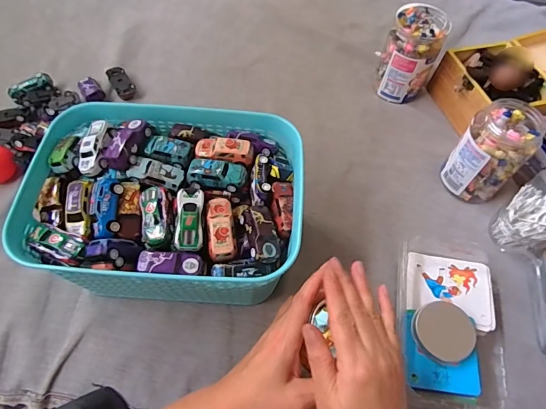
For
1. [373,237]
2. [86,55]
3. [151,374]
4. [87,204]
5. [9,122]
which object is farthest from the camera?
[86,55]

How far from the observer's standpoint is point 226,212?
0.40 meters

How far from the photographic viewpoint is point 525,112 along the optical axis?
0.49 meters

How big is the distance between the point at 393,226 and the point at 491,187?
0.496 feet

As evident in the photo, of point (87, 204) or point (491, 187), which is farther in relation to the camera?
point (491, 187)

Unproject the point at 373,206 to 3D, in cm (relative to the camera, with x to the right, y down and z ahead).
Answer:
(14.5, 0.2, 55.7)

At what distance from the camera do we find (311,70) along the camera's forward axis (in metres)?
0.69

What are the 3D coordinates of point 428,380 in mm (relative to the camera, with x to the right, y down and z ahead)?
(159, 180, 397)

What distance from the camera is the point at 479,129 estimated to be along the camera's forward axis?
499 mm

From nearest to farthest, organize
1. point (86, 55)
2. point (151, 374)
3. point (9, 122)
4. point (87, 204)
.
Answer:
1. point (87, 204)
2. point (151, 374)
3. point (9, 122)
4. point (86, 55)

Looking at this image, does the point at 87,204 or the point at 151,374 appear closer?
the point at 87,204

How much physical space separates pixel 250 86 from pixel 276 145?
9.54 inches

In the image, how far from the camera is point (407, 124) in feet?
2.12

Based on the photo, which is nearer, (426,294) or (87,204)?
(87,204)

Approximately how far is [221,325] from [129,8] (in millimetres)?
631

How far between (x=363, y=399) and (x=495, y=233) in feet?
1.16

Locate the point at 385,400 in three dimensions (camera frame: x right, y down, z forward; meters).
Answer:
(0.085, 0.147, 0.293)

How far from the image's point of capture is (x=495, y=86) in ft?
1.91

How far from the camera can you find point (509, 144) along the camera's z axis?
1.586ft

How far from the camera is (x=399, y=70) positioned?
61.1 cm

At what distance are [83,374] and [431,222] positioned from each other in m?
0.48

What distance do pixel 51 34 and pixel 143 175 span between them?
1.637 ft

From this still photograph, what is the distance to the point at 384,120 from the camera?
650mm
